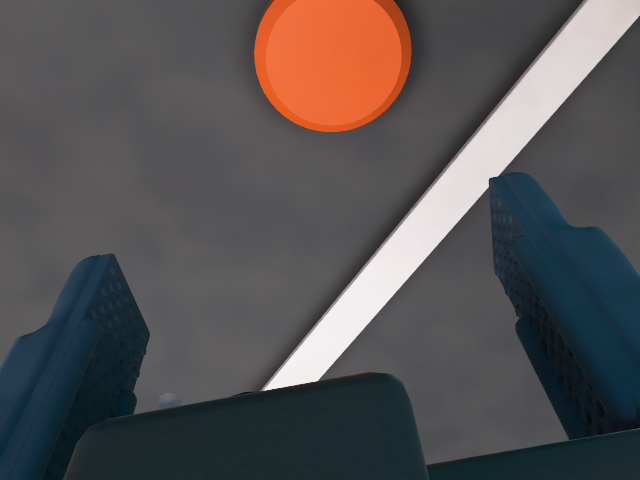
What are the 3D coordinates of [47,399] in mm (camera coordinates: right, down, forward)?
(-50, 29, 111)

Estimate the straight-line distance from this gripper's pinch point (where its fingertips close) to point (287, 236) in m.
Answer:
0.175

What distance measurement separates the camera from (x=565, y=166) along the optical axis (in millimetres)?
317

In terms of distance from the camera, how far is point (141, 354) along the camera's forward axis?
159 mm

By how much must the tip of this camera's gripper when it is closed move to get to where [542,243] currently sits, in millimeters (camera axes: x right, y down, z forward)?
(47, -5, -38)

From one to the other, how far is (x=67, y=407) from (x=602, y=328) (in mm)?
95

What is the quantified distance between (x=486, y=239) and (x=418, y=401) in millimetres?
129

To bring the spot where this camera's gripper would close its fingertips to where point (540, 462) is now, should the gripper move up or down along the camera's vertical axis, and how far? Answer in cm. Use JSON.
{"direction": "down", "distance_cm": 2.0}

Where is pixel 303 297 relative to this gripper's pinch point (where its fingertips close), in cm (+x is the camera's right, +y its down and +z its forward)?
(-0.7, 2.8, 19.6)

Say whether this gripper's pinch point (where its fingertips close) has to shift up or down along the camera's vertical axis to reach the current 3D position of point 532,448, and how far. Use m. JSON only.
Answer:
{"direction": "down", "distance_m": 0.019}

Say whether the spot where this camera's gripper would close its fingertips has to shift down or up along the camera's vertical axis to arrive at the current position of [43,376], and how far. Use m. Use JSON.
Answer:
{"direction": "down", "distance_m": 0.021}

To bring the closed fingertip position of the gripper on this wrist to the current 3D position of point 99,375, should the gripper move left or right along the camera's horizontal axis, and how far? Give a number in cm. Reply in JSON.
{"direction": "left", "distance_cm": 4.6}

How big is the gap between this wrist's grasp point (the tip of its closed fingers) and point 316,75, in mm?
135

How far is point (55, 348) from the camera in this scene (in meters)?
0.123

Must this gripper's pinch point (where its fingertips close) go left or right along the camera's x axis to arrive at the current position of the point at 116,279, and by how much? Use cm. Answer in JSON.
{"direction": "left", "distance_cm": 4.8}

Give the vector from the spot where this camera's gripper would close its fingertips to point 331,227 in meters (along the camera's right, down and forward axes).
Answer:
(0.009, -0.012, 0.172)

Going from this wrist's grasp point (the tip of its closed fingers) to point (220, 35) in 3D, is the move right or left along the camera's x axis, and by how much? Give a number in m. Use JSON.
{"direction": "left", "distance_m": 0.042}

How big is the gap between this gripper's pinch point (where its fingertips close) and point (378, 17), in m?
0.143

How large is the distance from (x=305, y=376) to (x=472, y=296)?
11.3 cm

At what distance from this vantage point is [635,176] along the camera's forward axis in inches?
12.68
